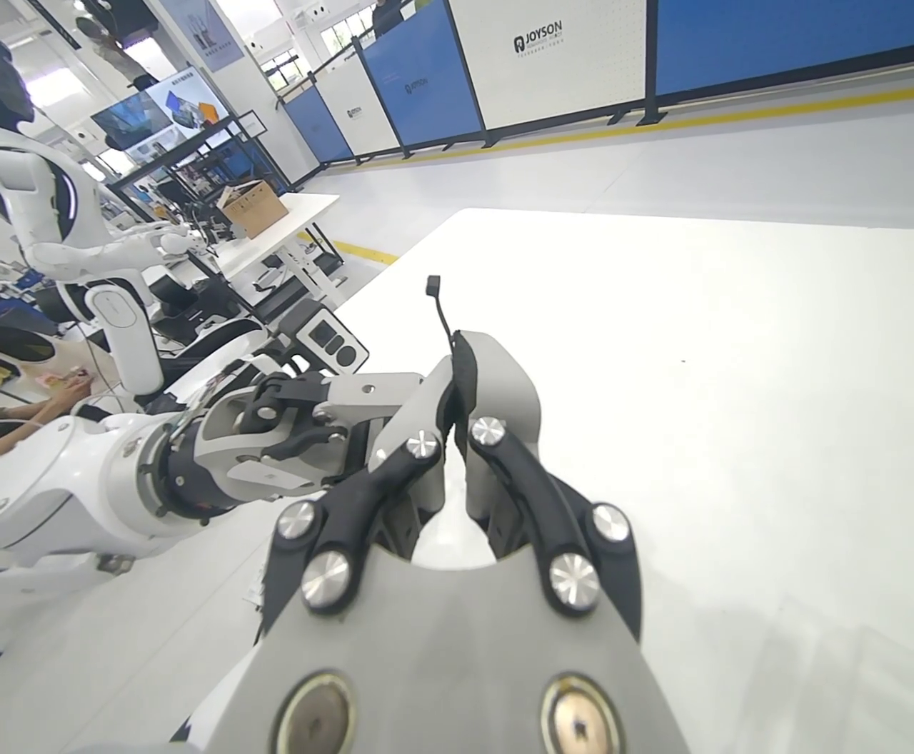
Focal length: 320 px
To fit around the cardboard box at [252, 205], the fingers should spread 22.7 cm.
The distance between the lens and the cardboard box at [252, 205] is 141.6 cm.
